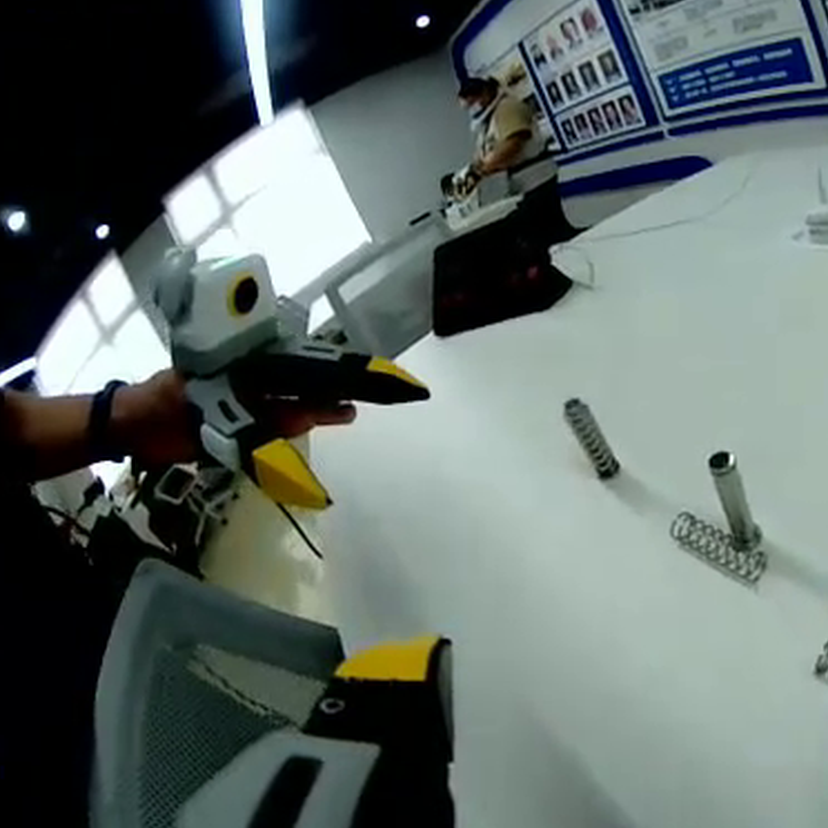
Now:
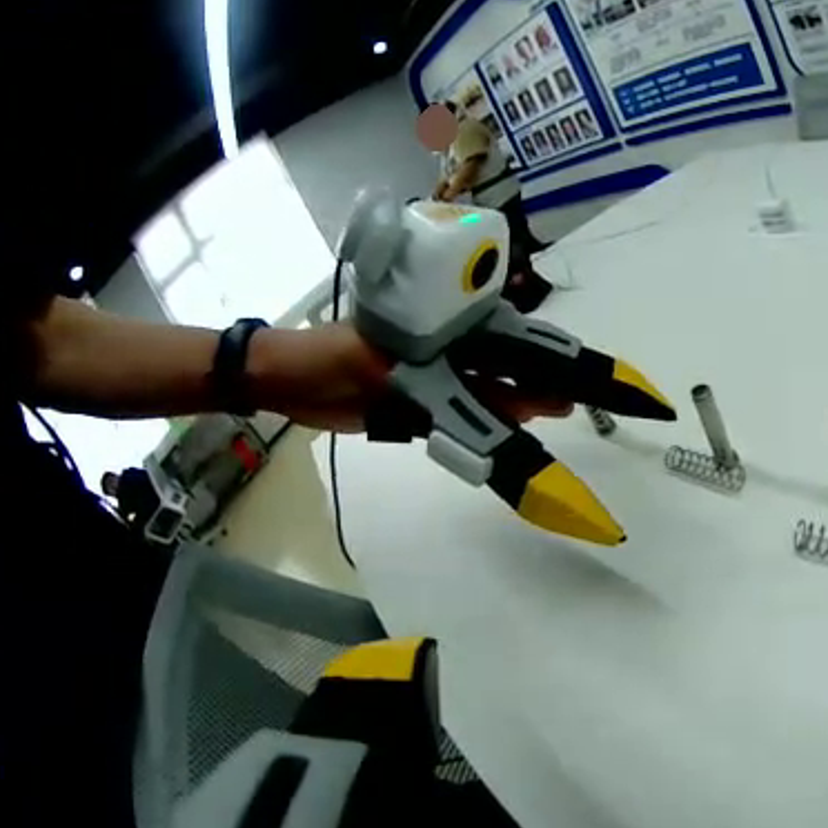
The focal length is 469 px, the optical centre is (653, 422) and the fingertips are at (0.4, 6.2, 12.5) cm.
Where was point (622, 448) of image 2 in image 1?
[622, 500]
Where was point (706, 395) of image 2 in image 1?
[727, 466]
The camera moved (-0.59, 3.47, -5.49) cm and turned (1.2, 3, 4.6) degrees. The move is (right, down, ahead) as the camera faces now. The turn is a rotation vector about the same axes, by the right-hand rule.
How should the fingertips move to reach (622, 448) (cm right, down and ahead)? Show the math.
In image 1: (622, 500)
Lens distortion: small
Without the rotation = (622, 500) rotated by (-1.2, -3, -4.6) degrees = (604, 514)
Shift in y = 514 − 448 = 66 px
Pixels from centre = 514 − 422 = 92 px
Depth = (focal length × move down − pixels from centre × move ahead) / shift = (469 × 3.47 − 92 × (-5.49)) / 66 = (1627.43 − (-505.08)) / 66 = 2132.51 / 66 = 32.3 cm
Right of the camera = (x − centre x) × depth / focal length = (622 − 653) × 32.3 / 469 = -2.1 cm
Down from the camera = (y − centre y) × depth / focal length = (448 − 422) × 32.3 / 469 = 1.8 cm
From the fingertips = (right, down, depth) − fingertips = (-2.1, 1.8, 32.3) − (0.4, 6.2, 12.5) = (-2.5, -4.4, 19.8) cm
Between the fingers? no
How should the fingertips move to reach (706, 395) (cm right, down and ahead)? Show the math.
In image 1: (727, 466)
Lens distortion: small
Without the rotation = (727, 466) rotated by (-1.2, -3, -4.6) degrees = (706, 471)
Shift in y = 471 − 395 = 76 px
Pixels from centre = 471 − 422 = 49 px
Depth = (focal length × move down − pixels from centre × move ahead) / shift = (469 × 3.47 − 49 × (-5.49)) / 76 = (1627.43 − (-269.01)) / 76 = 1896.44 / 76 = 25.0 cm
Right of the camera = (x − centre x) × depth / focal length = (706 − 653) × 25.0 / 469 = 2.8 cm
Down from the camera = (y − centre y) × depth / focal length = (395 − 422) × 25.0 / 469 = -1.4 cm
From the fingertips = (right, down, depth) − fingertips = (2.8, -1.4, 25.0) − (0.4, 6.2, 12.5) = (2.4, -7.6, 12.5) cm
Between the fingers? no
